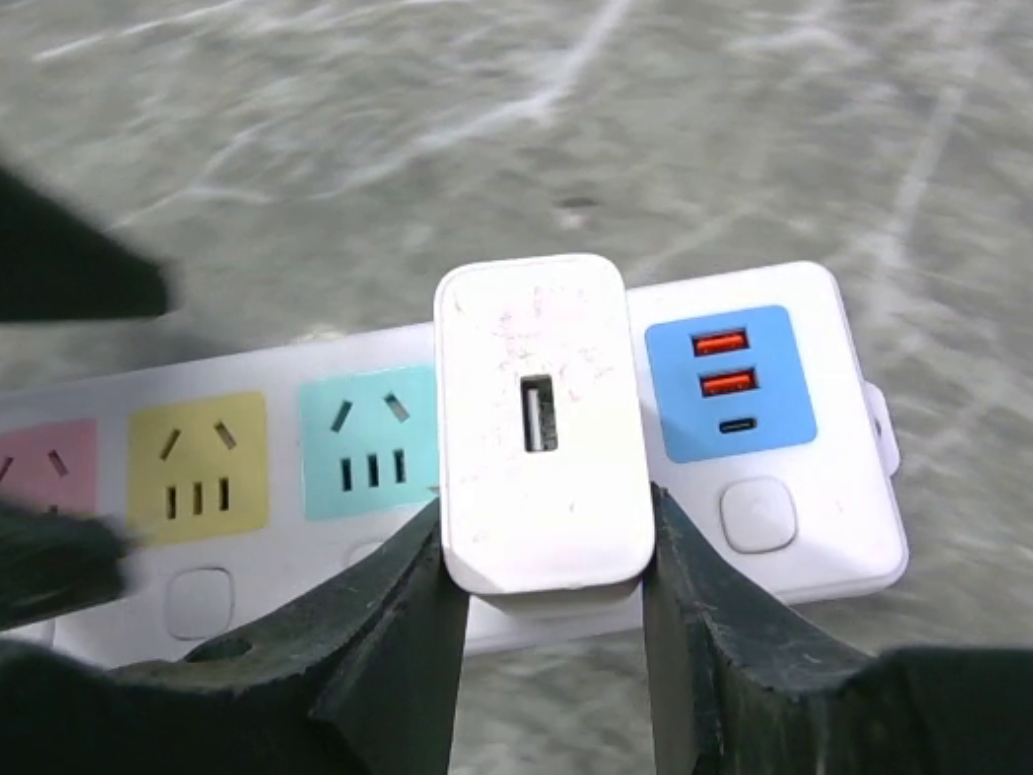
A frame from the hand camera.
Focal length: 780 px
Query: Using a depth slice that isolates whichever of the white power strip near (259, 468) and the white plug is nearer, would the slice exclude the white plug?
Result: no
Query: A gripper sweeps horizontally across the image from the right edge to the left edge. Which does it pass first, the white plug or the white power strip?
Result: the white plug
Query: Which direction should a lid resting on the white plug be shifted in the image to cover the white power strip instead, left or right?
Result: left
